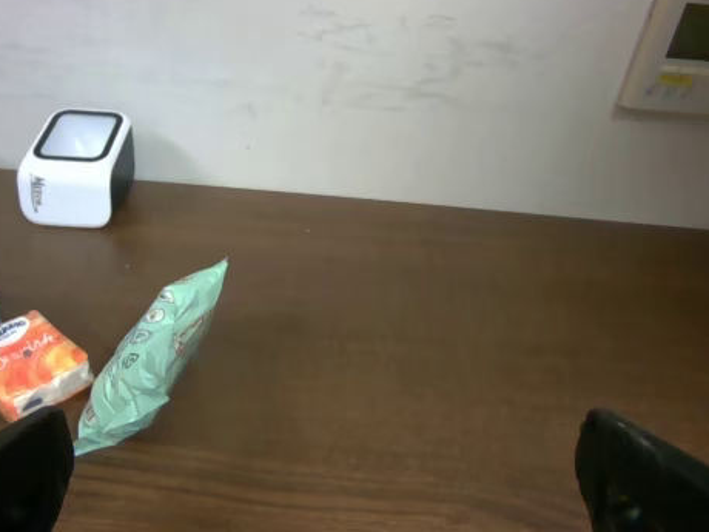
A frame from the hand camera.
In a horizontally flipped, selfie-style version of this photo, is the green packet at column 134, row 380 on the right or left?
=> right
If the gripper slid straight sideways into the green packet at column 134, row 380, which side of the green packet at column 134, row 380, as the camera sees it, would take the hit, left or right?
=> right
